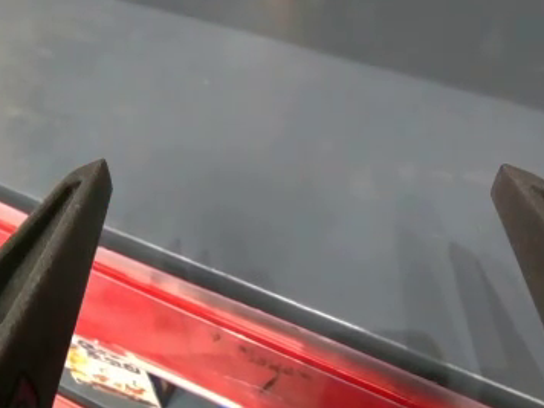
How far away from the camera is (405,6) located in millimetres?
293

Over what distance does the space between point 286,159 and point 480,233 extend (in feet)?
0.28

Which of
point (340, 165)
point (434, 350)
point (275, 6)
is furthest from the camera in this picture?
point (275, 6)

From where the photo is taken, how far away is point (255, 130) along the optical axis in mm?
234

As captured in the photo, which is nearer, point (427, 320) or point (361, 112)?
point (427, 320)

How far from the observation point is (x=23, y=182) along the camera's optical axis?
0.711 feet

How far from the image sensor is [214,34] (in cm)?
27.6

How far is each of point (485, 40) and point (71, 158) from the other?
22.6 cm

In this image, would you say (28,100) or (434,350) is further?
(28,100)

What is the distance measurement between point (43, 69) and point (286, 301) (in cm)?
18.1

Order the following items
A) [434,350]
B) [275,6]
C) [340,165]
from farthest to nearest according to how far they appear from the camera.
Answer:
1. [275,6]
2. [340,165]
3. [434,350]

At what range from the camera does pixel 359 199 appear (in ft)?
0.70

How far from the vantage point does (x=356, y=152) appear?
22.7 cm

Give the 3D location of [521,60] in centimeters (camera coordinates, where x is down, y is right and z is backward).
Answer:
(-7.7, 13.3, -26.5)

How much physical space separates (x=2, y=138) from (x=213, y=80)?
10.4 cm

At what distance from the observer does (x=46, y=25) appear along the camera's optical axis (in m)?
0.28

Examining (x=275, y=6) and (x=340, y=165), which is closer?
(x=340, y=165)

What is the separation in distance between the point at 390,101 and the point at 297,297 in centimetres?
11.5

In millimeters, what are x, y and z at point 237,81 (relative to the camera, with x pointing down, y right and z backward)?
(-63, -18, -254)

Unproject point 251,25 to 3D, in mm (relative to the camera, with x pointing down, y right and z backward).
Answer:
(-101, -12, -279)

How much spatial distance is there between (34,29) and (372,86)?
0.19m

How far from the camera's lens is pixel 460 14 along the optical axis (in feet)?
0.95

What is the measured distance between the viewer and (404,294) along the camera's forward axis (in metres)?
0.18
